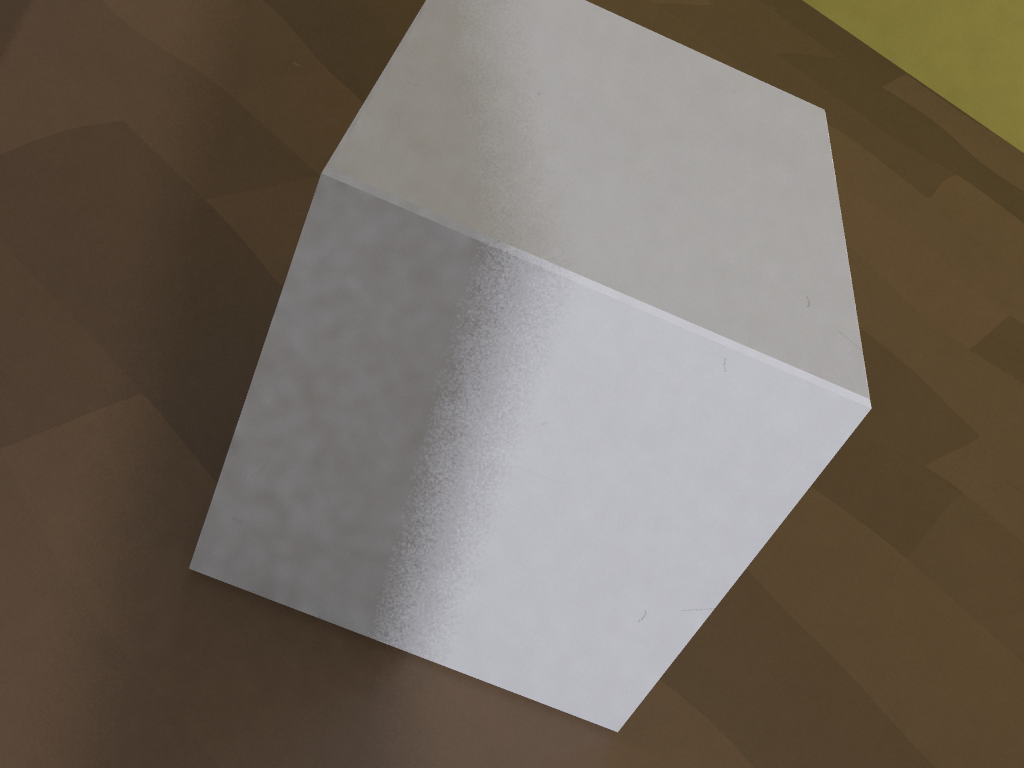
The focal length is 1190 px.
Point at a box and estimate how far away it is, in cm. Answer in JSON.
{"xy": [545, 355], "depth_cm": 17.3}
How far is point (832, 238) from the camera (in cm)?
20.6
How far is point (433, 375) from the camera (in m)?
0.18
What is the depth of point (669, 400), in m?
0.17
